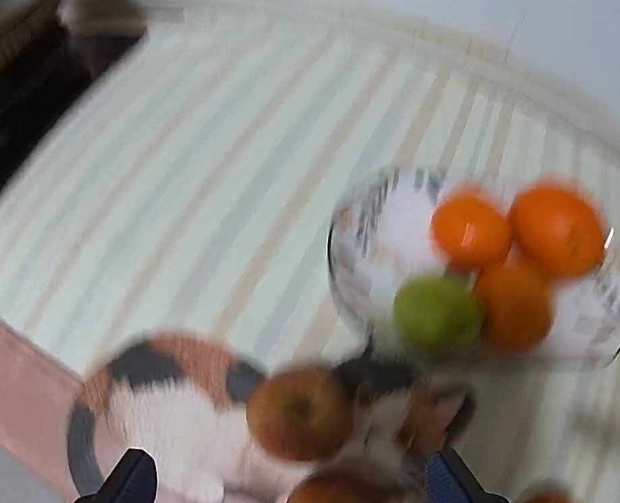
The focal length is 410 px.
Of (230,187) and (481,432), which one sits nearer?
(481,432)

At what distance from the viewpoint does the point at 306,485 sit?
203 mm

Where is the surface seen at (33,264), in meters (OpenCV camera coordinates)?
(-0.252, 0.000, 0.320)

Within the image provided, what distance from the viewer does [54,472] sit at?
232 mm

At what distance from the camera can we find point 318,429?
0.663 ft

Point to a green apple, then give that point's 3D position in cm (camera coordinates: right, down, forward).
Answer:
[438, 312], at (7.5, 3.4, 23.3)

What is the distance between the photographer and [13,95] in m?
0.367

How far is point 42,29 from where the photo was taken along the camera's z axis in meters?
0.356

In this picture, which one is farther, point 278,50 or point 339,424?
point 278,50

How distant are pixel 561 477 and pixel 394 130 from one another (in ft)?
1.108

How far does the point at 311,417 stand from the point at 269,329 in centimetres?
9.6

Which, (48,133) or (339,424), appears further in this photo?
(48,133)

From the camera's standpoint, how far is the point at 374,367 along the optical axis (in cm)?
27.7

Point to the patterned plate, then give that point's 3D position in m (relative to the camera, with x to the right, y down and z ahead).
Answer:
[616,315], at (0.264, 0.039, 0.281)

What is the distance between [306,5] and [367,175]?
10.49 inches

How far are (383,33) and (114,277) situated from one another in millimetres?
400

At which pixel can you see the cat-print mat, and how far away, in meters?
(165,409), 0.260 meters

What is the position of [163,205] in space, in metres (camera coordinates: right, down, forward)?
(-0.126, -0.044, 0.345)

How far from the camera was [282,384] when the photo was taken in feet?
0.708

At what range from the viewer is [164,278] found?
1.017ft
